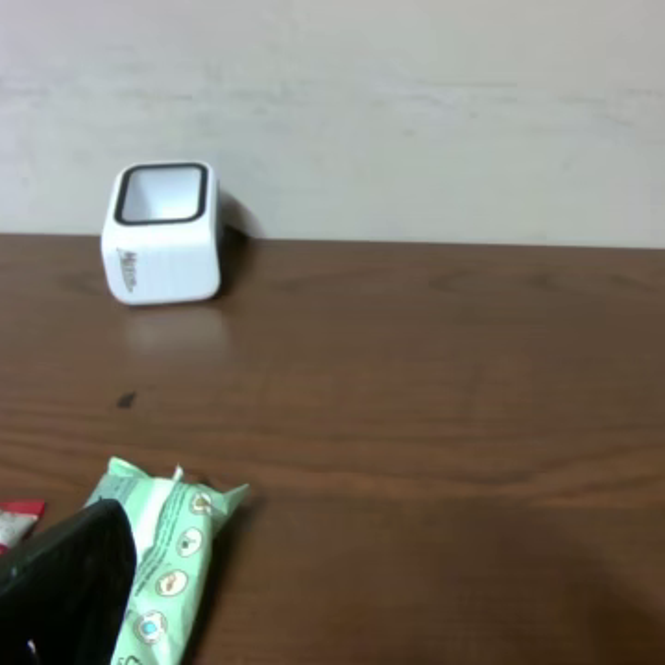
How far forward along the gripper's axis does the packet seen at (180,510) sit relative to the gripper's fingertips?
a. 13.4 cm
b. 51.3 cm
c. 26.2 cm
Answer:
a
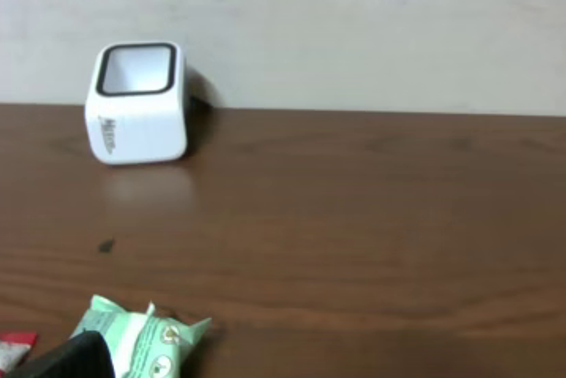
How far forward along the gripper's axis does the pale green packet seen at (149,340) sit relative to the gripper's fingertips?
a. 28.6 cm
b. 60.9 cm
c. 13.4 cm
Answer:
c
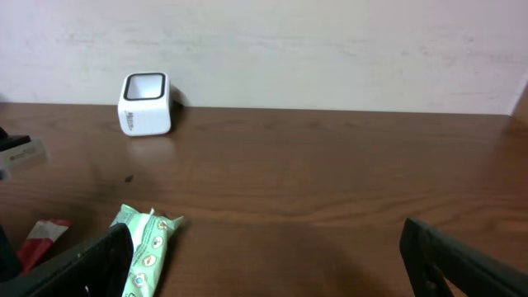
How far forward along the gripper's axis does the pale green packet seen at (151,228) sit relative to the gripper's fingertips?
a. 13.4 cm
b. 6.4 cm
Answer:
a
